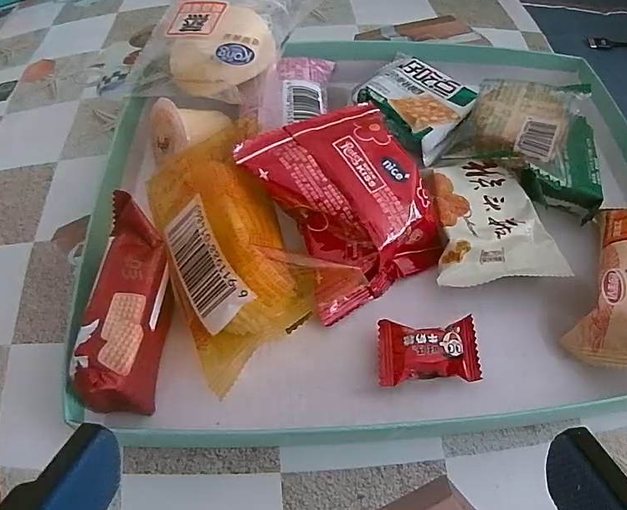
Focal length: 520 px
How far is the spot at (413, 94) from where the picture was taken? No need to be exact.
27 centimetres
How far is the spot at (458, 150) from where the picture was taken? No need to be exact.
25 centimetres
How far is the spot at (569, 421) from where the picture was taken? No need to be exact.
20 centimetres
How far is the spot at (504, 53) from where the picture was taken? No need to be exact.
30 centimetres
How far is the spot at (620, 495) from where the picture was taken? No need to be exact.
7 centimetres
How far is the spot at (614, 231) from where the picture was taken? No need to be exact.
22 centimetres
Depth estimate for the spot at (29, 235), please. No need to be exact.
26 centimetres
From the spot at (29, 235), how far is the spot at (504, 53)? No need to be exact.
31 centimetres
